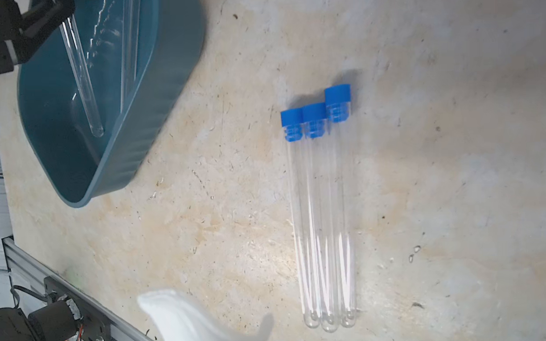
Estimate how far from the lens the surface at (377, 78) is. roughly 20.9 centimeters
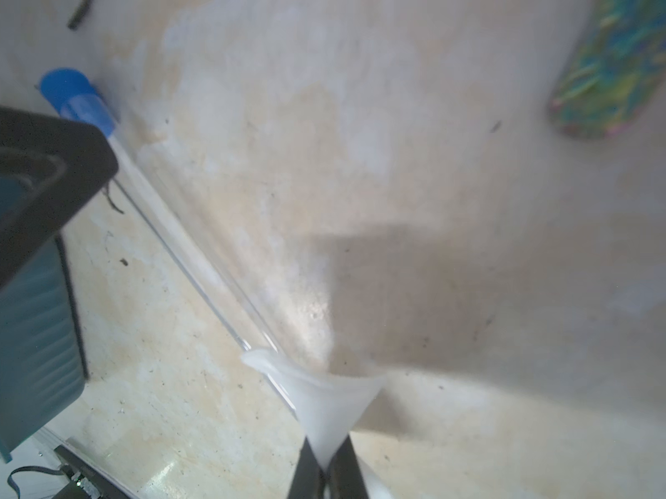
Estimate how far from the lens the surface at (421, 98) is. roughly 6.9 centimeters
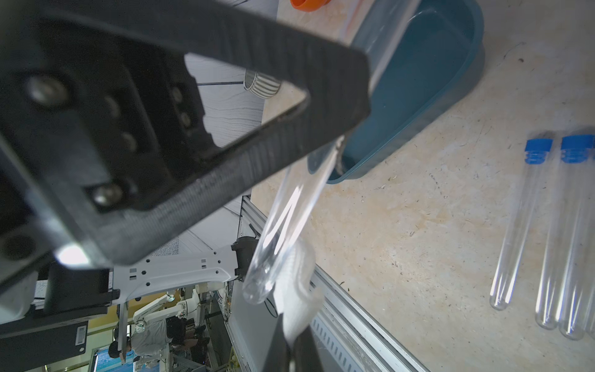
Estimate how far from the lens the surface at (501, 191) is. roughly 21.6 centimeters
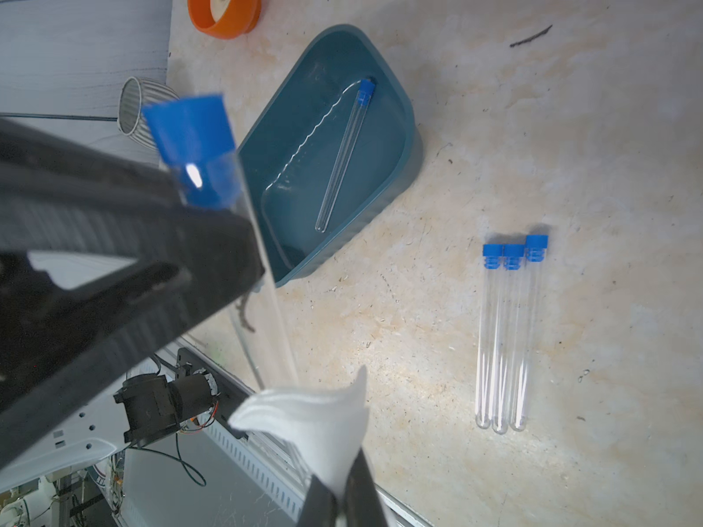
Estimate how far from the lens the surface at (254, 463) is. roughly 43.6 centimeters
